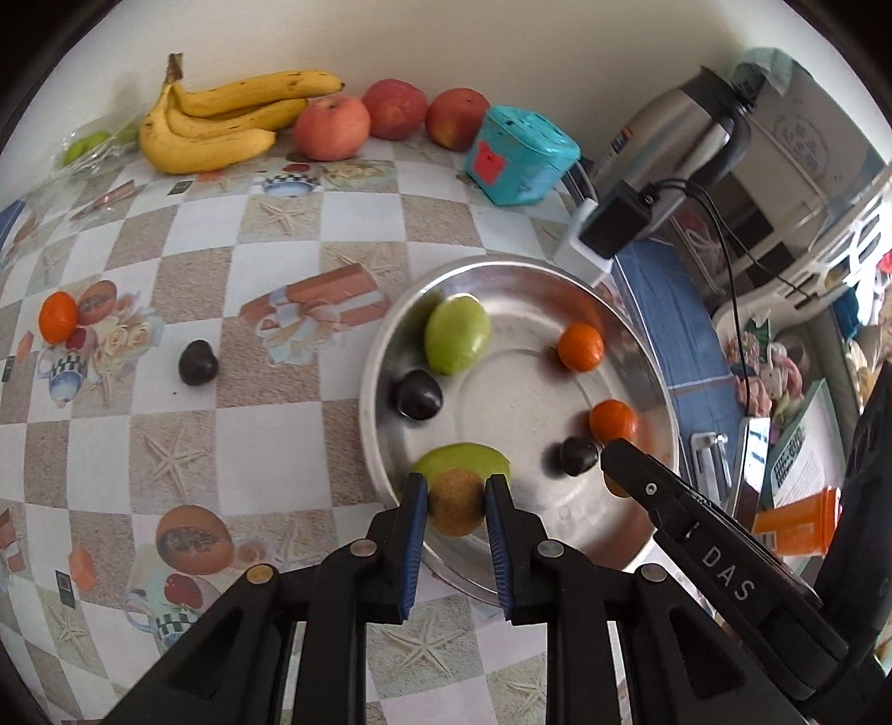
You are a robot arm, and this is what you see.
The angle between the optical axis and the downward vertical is 30°.
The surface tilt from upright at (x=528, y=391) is 90°.
